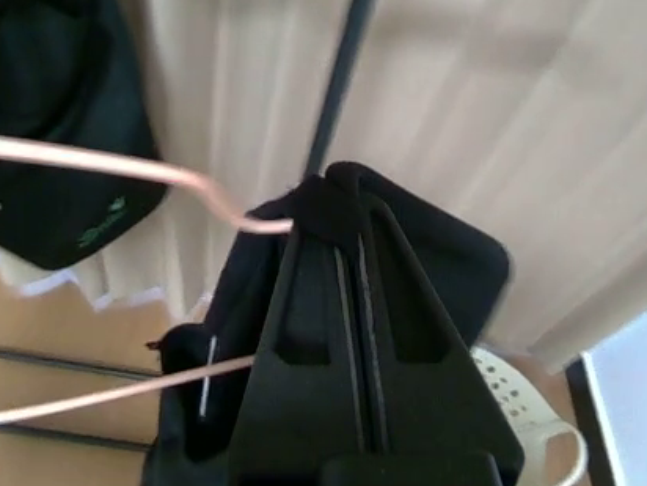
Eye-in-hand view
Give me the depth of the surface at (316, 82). Roughly 76 cm.
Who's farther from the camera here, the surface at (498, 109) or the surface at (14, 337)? The surface at (14, 337).
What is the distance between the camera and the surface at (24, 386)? Roughly 111 cm.
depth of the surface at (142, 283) Roughly 127 cm.
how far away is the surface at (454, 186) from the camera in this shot Roughly 100 cm.
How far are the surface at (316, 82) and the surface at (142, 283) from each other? Roughly 77 cm.
